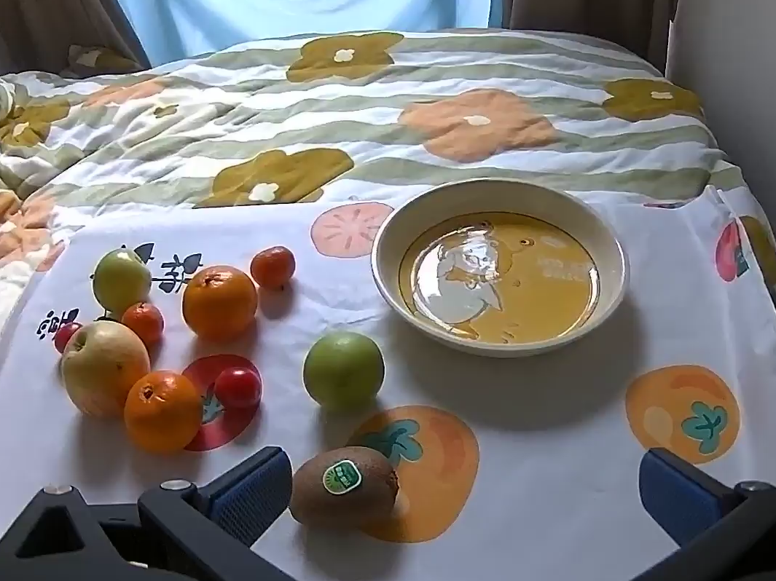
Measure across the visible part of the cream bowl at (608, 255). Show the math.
True size: about 19.6 cm
Edges: (371, 259), (627, 277)
Size in pixels = sqrt((627 - 371)^2 + (277 - 259)^2) = 257 px
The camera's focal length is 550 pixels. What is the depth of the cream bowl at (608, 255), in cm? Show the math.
Distance from the camera = focal length * true size / size in pixels = 550 * 19.6 / 257 = 41.9 cm
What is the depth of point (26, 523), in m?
0.064
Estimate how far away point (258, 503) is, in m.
0.110
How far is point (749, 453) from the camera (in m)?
0.331
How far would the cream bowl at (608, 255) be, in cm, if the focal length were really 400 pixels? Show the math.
Distance from the camera = focal length * true size / size in pixels = 400 * 19.6 / 257 = 30.5 cm
